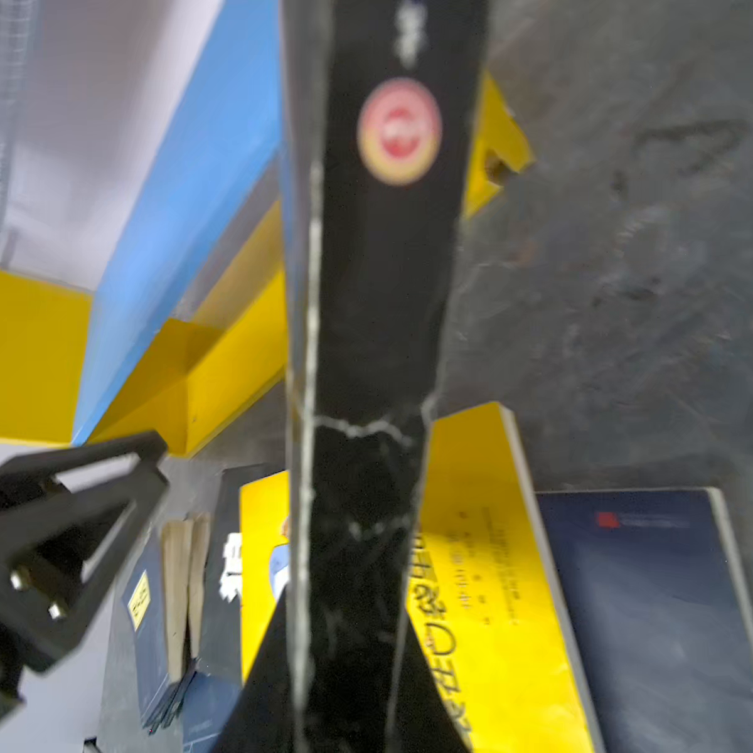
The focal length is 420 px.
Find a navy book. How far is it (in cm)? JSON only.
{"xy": [644, 553], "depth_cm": 16.4}
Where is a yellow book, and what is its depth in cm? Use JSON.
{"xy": [497, 644], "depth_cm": 18.7}
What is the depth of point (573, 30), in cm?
25.0
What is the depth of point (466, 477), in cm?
20.9
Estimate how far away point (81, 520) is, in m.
0.185
